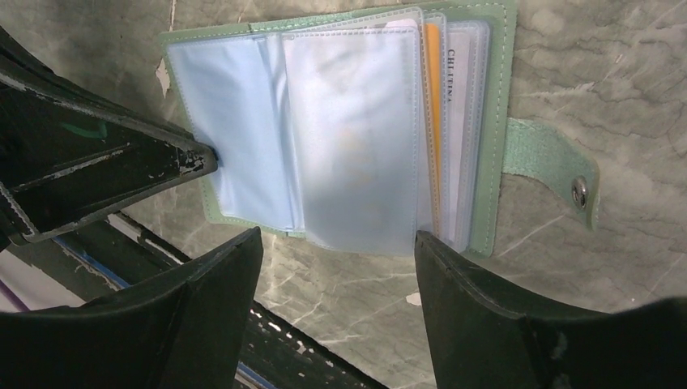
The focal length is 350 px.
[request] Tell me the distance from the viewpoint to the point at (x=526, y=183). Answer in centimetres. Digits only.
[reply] 14.0
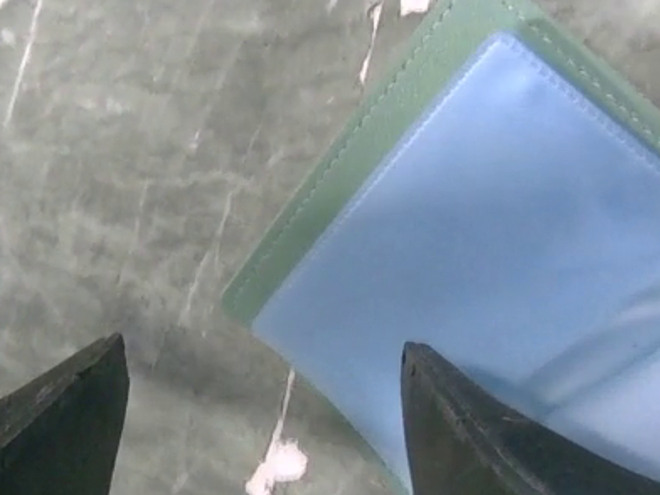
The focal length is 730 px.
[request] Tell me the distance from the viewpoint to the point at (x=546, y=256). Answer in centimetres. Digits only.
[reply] 15.5
